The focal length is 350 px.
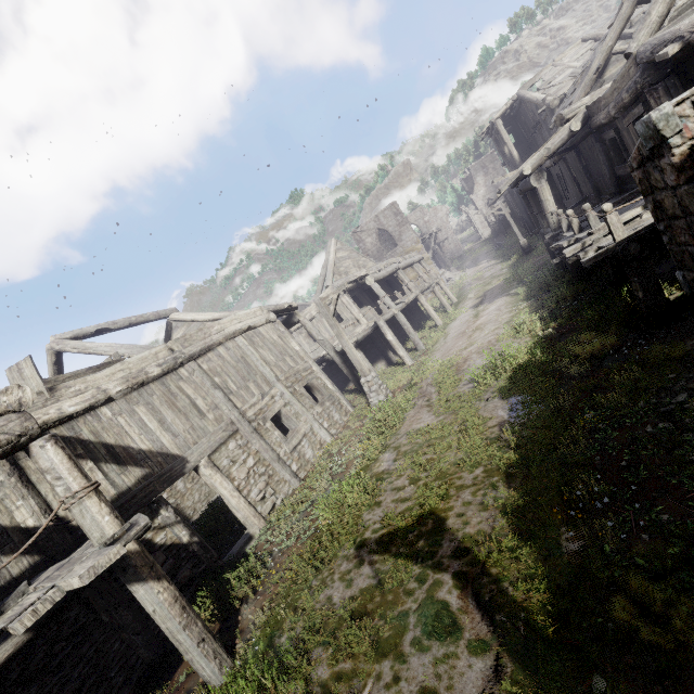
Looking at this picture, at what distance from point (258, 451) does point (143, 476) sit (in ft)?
10.6

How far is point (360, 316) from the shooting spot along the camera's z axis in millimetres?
20344

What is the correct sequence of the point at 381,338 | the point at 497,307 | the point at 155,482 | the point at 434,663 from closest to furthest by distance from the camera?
the point at 434,663 < the point at 155,482 < the point at 497,307 < the point at 381,338

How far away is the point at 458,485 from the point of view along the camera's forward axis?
5.82 metres

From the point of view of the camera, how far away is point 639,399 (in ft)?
17.6

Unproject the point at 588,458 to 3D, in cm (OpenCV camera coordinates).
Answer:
(343, 158, 494)

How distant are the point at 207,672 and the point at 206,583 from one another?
258 cm

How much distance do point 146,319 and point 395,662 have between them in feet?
51.4

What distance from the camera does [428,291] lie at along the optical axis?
25.0 meters

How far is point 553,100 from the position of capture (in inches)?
839

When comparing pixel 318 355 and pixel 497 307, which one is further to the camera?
pixel 318 355

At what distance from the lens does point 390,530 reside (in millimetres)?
5785

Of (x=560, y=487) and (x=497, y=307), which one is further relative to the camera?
(x=497, y=307)

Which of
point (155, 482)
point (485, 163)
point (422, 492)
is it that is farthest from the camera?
point (485, 163)

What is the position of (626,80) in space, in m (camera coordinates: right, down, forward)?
(6.97, -6.64, 8.66)

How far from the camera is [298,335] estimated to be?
2311 centimetres

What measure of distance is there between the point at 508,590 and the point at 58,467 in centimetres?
616

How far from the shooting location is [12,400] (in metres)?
5.07

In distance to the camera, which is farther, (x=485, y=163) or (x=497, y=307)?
(x=485, y=163)

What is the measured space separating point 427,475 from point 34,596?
237 inches

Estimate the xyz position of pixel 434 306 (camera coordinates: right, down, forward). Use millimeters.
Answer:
(8758, -4080, 34812)

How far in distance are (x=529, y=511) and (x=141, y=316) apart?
632 inches

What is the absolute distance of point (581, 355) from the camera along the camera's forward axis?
7.65m
